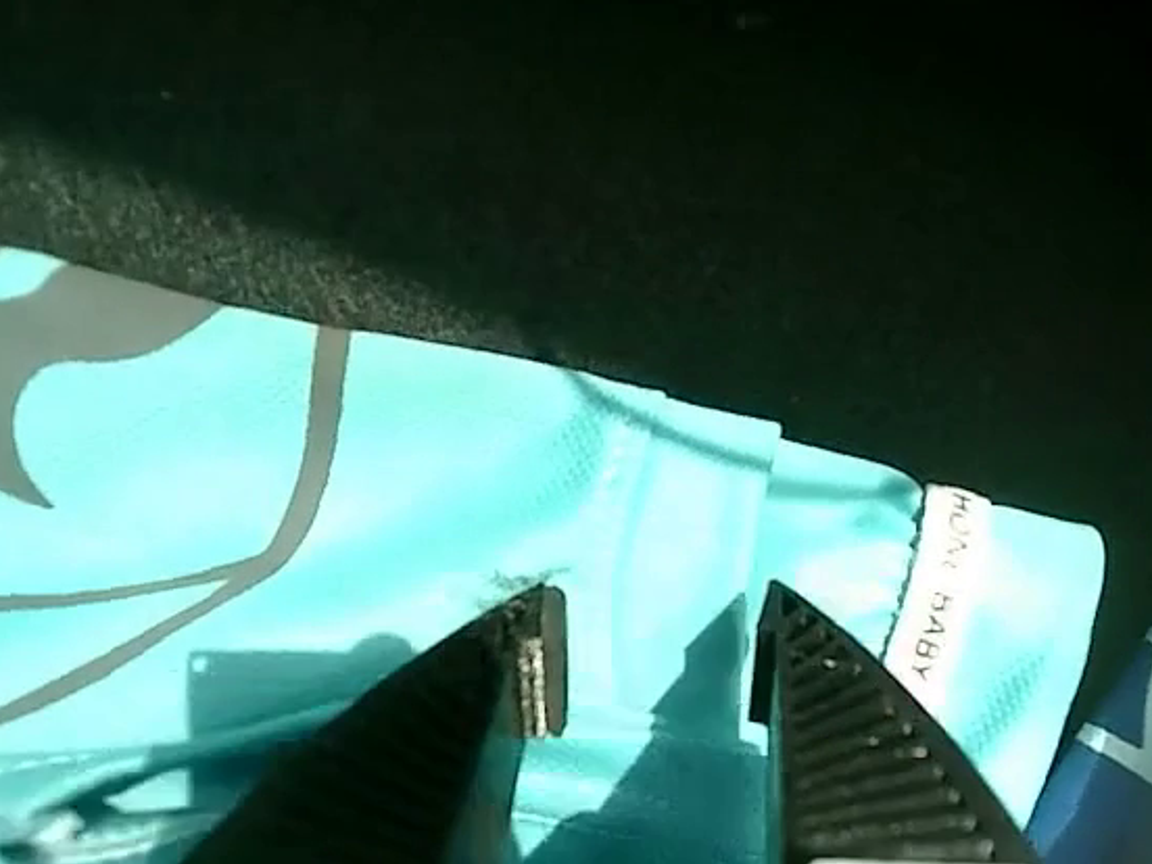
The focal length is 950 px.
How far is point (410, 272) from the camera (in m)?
0.153
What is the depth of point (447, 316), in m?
0.154
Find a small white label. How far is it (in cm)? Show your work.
Position in the image: (929, 637)
Edge pixels: (907, 590), (972, 606)
Span in pixels = sqrt((972 - 907)^2 + (606 - 590)^2) = 67 px
Physical span ≈ 1.1 cm
Distance from the camera = focal length * physical span / span in pixels = 950 * 1.1 / 67 = 15.6 cm
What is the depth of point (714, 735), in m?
0.145
